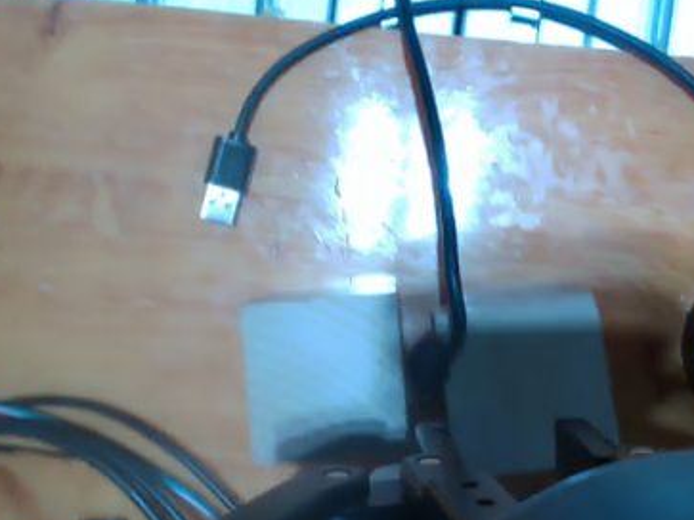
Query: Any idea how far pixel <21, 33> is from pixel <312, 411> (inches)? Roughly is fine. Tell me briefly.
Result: The segment joining pixel <21, 33> and pixel <312, 411> has a length of 7 in.
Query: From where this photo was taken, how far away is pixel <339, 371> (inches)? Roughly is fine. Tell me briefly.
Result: The z-distance from the camera to pixel <339, 371> is 10 in.
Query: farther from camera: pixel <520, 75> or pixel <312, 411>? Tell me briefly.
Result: Between pixel <520, 75> and pixel <312, 411>, the one lying at greater depth is pixel <520, 75>.
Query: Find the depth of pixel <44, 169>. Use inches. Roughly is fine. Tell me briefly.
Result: Pixel <44, 169> sits 13 in from the camera.
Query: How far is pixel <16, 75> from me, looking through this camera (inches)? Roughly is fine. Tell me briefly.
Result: Along the camera's viewing axis, pixel <16, 75> is 13 in out.
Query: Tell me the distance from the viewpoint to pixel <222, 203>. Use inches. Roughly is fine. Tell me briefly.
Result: The camera sees pixel <222, 203> at a depth of 12 in.
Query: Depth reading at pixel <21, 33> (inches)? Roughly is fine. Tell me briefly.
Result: The distance between the lens and pixel <21, 33> is 13 in.
